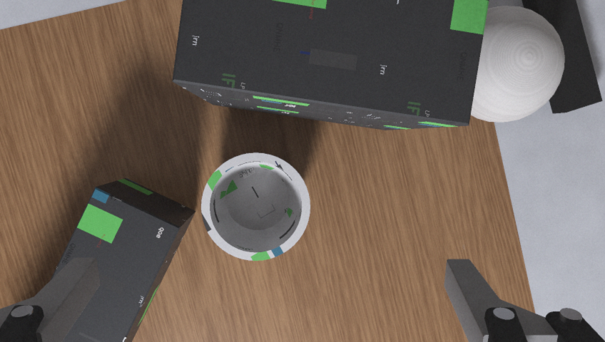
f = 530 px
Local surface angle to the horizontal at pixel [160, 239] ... 0°
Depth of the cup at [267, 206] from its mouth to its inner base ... 3.9 cm
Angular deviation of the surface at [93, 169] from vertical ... 90°
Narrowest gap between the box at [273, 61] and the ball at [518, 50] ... 2.2 cm
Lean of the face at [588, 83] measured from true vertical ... 90°
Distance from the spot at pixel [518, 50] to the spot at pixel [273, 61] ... 15.2 cm
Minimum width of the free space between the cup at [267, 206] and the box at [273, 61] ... 2.4 cm
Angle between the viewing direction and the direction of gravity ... 5°
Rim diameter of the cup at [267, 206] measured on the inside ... 5.1 cm
